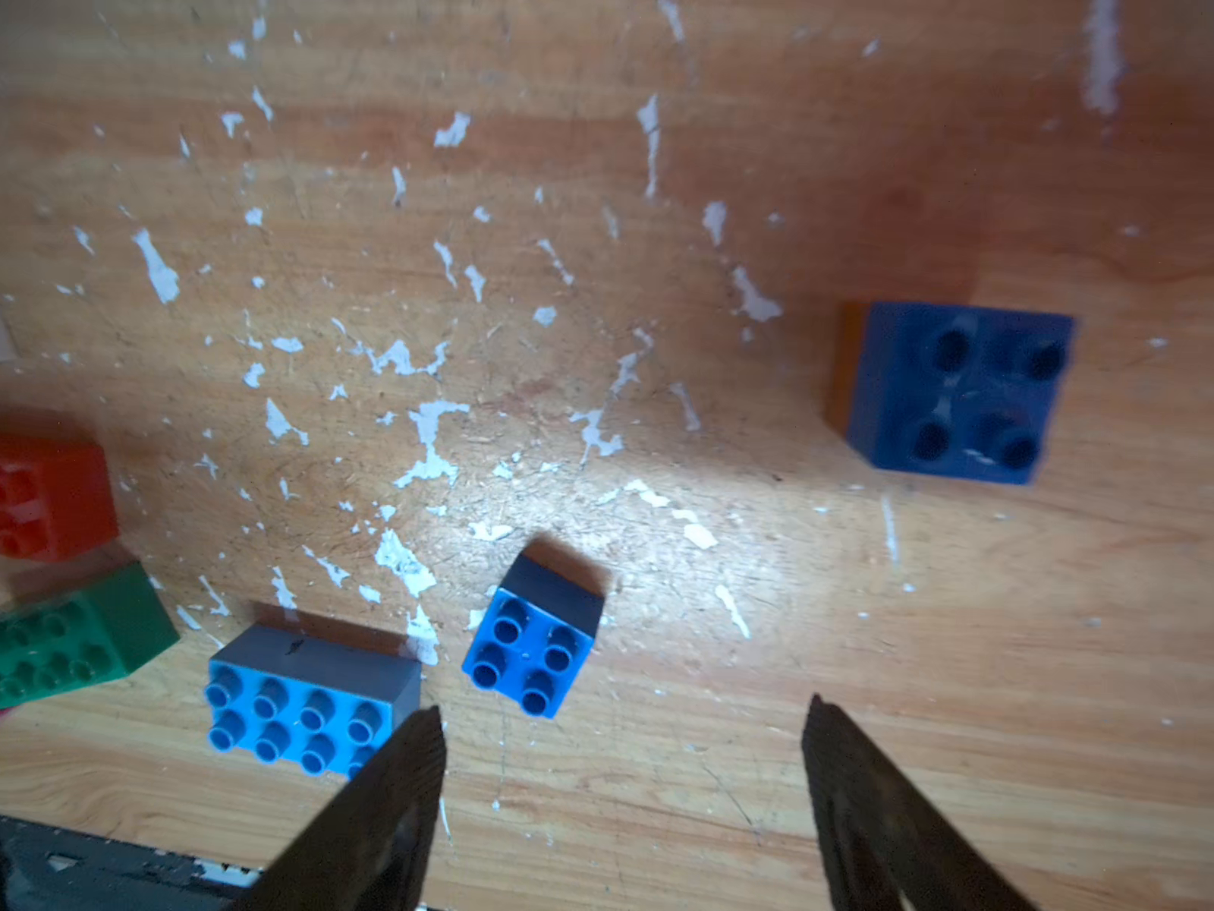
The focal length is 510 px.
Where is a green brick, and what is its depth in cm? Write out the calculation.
Position in the image: (61, 639)
Edge pixels: (42, 601), (76, 689)
Apparent size = √((76 − 42)² + (689 − 601)²) = 94 px
Physical size ≈ 3.2 cm
Depth = focal length × physical size ÷ apparent size = 510 × 3.2 ÷ 94 = 17.4 cm
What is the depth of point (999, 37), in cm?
11.7
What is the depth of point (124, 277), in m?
0.157
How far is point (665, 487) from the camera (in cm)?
15.3
